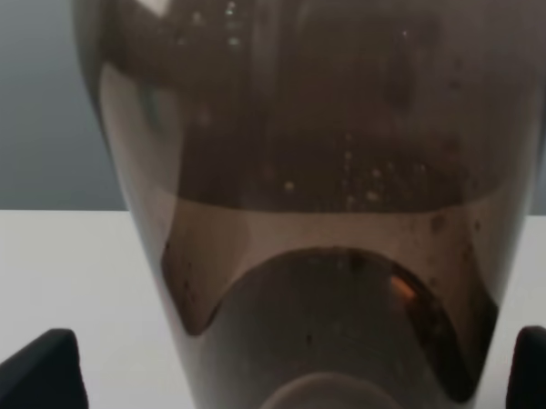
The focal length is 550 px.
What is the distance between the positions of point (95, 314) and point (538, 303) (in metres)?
0.198

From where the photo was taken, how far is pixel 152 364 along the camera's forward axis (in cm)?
23.0

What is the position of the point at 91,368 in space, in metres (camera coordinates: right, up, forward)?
(-0.076, -0.069, 0.231)

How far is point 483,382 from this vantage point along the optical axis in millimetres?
214

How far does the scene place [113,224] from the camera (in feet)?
1.004

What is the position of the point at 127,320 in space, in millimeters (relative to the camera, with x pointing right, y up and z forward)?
(-66, -53, 250)

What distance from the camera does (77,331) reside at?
0.811ft

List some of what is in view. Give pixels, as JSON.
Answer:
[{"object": "bottle", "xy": [319, 214]}]

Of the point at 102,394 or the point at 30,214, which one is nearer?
the point at 102,394

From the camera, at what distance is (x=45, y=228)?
0.308 meters

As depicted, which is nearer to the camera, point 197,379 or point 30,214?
point 197,379

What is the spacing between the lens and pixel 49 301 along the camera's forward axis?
0.864 feet

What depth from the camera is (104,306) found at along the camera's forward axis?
0.258 metres

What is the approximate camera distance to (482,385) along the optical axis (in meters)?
0.213

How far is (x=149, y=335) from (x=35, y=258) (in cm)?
8.9

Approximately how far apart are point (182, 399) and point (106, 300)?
0.229 feet

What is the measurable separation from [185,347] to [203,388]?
0.023 meters
